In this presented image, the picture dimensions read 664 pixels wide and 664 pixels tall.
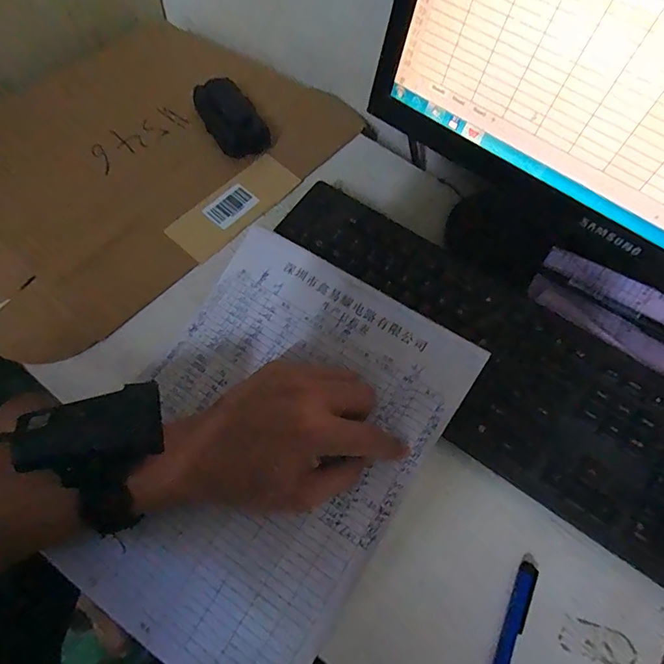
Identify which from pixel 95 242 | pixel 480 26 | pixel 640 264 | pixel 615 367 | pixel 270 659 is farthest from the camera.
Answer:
pixel 640 264

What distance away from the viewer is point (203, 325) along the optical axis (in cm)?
37.8

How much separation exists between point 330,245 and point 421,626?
29.2cm

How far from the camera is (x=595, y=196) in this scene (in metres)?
0.338

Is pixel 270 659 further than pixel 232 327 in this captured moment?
No

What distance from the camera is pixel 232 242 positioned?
1.378 feet

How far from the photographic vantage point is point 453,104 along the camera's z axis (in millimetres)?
351

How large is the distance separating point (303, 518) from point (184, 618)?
0.096 m

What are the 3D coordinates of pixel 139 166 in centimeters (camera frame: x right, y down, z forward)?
(-19.4, -16.7, 46.3)

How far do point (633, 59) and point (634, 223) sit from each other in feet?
0.357

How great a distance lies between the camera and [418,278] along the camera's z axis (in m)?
0.385

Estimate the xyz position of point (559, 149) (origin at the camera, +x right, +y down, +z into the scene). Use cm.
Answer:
(16.1, -12.9, 32.5)

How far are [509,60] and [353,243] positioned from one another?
0.172 metres

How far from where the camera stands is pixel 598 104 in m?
0.297

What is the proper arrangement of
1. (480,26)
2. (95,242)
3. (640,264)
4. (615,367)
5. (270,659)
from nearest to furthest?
1. (270,659)
2. (480,26)
3. (615,367)
4. (95,242)
5. (640,264)

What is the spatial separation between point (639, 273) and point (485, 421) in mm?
273

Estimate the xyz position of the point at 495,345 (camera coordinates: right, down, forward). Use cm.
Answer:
(12.9, 1.1, 36.2)

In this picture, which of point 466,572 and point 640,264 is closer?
point 466,572

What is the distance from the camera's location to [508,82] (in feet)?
1.050

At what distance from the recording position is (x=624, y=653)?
0.296m

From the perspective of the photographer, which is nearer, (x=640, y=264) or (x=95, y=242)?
(x=95, y=242)

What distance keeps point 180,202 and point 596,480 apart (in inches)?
16.59

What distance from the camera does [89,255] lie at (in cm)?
39.9
